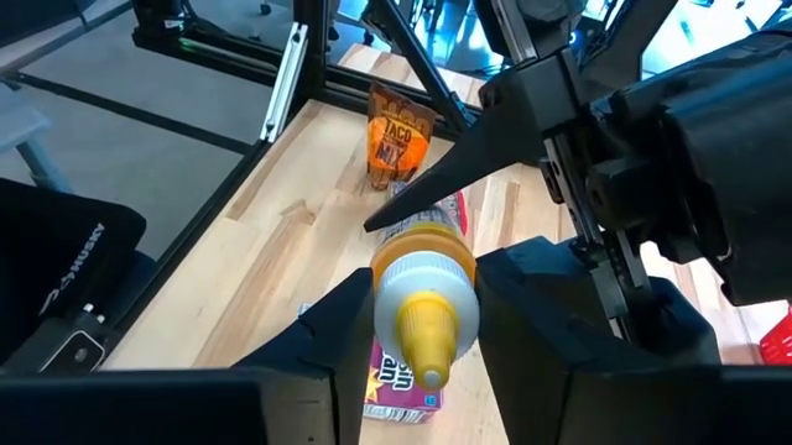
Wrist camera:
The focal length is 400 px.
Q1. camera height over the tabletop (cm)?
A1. 35.4

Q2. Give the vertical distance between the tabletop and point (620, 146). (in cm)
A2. 28.3

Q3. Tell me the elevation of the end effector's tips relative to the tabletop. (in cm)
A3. 26.1

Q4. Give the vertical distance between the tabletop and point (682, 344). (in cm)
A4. 24.1

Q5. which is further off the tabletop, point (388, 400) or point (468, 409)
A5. point (388, 400)

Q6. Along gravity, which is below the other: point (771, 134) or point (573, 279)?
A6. point (573, 279)

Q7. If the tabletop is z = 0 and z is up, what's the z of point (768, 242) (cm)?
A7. 29.9

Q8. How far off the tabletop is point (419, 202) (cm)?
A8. 24.3

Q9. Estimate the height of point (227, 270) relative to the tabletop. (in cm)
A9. 0.0

